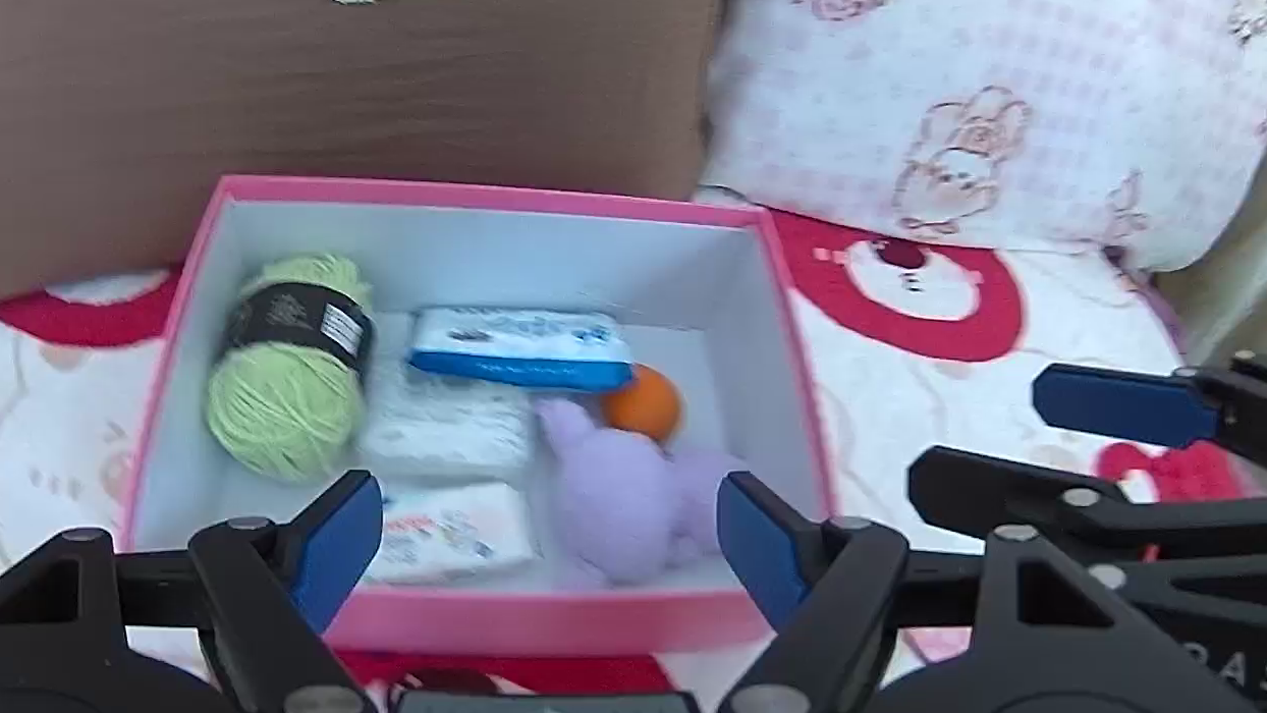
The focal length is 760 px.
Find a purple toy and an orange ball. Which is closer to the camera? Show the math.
Purple toy: pixel (634, 508), depth ≈ 35.3 cm
Orange ball: pixel (639, 407), depth ≈ 39.5 cm
Compare the depths: 35.3 < 39.5
Closer to the camera: purple toy
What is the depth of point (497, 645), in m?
0.314
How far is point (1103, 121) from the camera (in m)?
0.476
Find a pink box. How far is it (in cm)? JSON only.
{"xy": [696, 288], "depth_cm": 43.4}
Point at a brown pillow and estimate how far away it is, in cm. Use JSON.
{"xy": [62, 35], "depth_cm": 34.1}
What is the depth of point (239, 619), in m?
0.073
